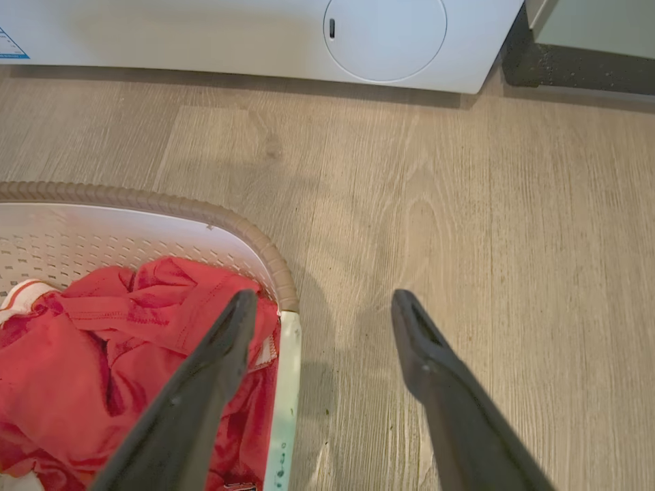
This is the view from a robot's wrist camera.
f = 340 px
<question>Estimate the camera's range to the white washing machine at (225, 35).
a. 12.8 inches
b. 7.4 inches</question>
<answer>a. 12.8 inches</answer>
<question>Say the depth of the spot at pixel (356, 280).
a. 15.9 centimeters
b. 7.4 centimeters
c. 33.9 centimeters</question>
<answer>c. 33.9 centimeters</answer>
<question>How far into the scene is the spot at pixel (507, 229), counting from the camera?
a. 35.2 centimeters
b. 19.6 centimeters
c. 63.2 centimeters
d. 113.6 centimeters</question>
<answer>a. 35.2 centimeters</answer>
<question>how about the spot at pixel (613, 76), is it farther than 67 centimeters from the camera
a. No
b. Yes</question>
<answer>a. No</answer>
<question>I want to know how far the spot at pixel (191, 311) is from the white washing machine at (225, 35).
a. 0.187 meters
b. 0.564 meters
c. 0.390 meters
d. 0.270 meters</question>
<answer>d. 0.270 meters</answer>
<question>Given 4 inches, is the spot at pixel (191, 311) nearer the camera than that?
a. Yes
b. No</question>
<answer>b. No</answer>
